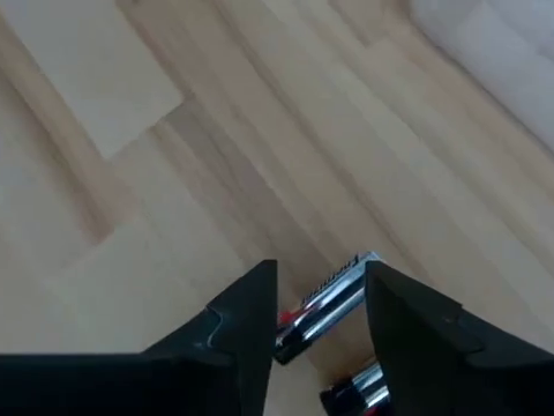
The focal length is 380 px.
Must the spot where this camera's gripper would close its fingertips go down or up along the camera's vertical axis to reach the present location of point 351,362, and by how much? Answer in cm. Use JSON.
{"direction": "down", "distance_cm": 3.6}

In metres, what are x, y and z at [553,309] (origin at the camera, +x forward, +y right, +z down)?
(0.128, 0.097, 0.035)

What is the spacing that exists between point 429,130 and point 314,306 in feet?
0.26

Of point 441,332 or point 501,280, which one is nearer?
point 441,332

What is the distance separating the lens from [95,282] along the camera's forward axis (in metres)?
0.15

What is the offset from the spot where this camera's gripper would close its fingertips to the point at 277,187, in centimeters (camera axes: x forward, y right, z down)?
(3.6, -1.2, -2.7)

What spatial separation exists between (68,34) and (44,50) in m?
0.01

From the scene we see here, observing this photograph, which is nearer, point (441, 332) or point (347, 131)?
point (441, 332)

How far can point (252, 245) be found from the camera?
0.14 metres

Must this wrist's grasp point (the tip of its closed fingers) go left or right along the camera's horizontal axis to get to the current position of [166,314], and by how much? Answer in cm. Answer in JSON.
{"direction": "left", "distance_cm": 5.4}

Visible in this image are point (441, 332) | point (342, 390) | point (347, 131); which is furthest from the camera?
point (347, 131)

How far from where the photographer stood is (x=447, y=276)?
13.4cm

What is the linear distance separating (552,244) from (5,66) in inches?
9.22

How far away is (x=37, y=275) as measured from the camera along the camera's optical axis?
15.1cm

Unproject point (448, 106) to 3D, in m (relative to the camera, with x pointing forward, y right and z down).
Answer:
(0.143, 0.066, -0.039)

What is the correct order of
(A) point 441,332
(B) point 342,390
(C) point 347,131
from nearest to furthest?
(A) point 441,332, (B) point 342,390, (C) point 347,131

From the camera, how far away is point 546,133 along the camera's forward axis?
137 mm

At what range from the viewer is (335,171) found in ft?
0.47

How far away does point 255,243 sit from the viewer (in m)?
0.14

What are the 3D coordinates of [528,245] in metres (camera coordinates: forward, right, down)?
(0.132, 0.090, 0.013)

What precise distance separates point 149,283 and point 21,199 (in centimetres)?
6.7

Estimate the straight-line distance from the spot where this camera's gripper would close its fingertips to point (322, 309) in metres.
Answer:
0.03

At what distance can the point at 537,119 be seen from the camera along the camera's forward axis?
0.454ft

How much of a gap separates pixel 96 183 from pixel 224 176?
0.175 ft

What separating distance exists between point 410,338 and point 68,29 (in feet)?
0.60

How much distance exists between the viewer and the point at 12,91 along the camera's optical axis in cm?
16.4

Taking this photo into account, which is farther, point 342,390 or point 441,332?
point 342,390
